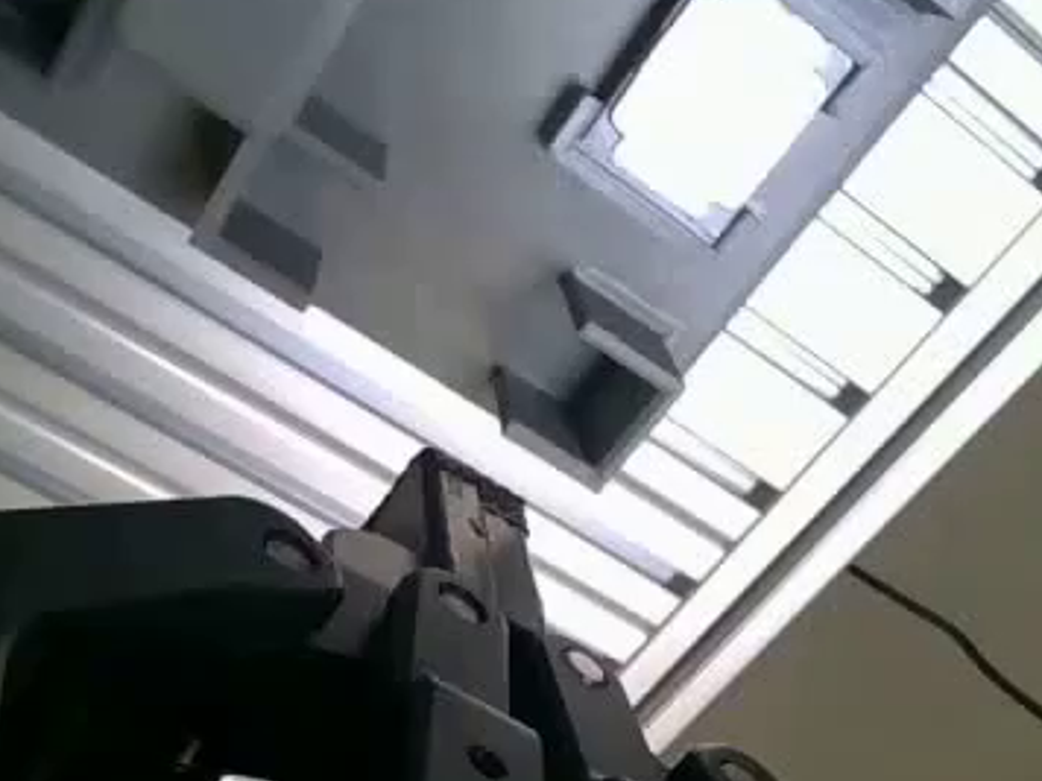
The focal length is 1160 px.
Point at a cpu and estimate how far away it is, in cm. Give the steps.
Location: (721, 83)
Edge pixels: (653, 48), (787, 152)
Apparent size = sqrt((787 - 653)^2 + (152 - 48)^2) = 170 px
True size: about 4.3 cm
Distance from the camera = focal length * true size / apparent size = 1160 * 4.3 / 170 = 29.3 cm
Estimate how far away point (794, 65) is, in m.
0.282
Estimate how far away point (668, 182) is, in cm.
29.6
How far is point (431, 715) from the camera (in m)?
0.092
